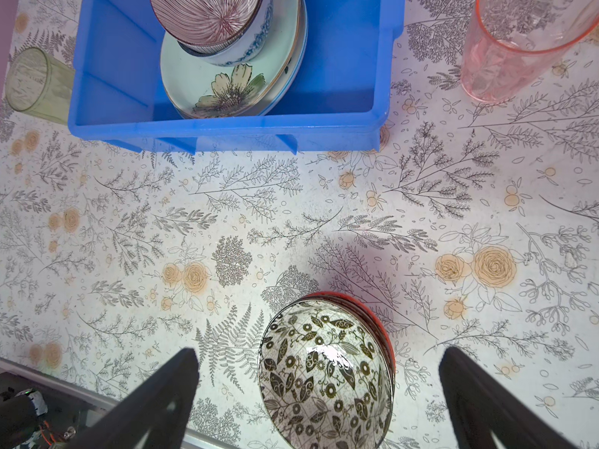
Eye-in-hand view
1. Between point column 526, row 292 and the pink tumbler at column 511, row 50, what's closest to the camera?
The pink tumbler at column 511, row 50
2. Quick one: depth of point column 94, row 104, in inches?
Roughly 13.0 in
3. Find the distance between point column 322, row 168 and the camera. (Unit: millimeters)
Roughly 311 mm
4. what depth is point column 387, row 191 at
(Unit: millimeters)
Roughly 283 mm
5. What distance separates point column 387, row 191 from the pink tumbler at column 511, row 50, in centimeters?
Roughly 14.9 cm
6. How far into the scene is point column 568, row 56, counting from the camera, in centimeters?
Roughly 23.1 cm
